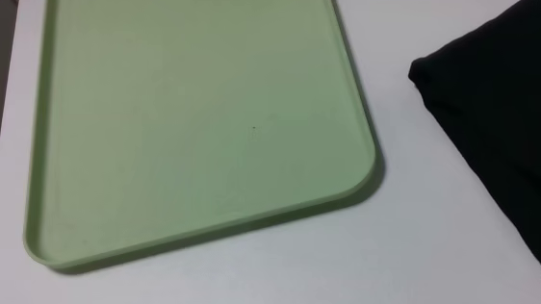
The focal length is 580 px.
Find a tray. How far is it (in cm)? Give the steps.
Position in the image: (193, 108)
Endpoints: (35, 122), (371, 122)
Size in pixels = 371 - 35 = 336 px
Real size ≈ 27.7 cm
Distance from the camera = focal length × real size / size in pixels = 580 × 27.7 / 336 = 47.8 cm
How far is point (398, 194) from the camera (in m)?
0.410
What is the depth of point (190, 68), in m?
0.500
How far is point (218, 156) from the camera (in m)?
0.449
